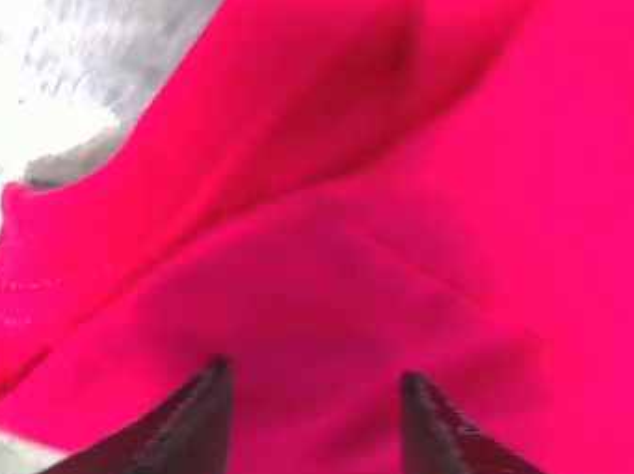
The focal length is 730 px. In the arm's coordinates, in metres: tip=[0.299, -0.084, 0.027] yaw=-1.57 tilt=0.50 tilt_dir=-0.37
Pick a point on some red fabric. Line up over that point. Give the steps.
Red fabric: at (562, 131)
Where the gripper would land: (303, 347)
Gap right in the image: about 0.054 m
Gap up in the image: about 0.048 m
Image right, in the arm's axes = (cos(yaw), sin(yaw)) = (cos(-1.57), sin(-1.57)) = (0.001, -1.000)
Image up, in the arm's axes = (-sin(yaw), cos(yaw)) = (1.000, 0.001)
Move = gap right * image right + gap up * image up = 0.054 * (0.001, -1.000) + 0.048 * (1.000, 0.001) = (0.048, -0.054) m
Goal = tip + move = (0.299, -0.084) + (0.048, -0.054) = (0.347, -0.138) m
Length of the move = sqrt(0.048^2 + (-0.054)^2) = 0.072 m
Lined up before moving (within 0.02 m)? 0.072 >= 0.02, so no
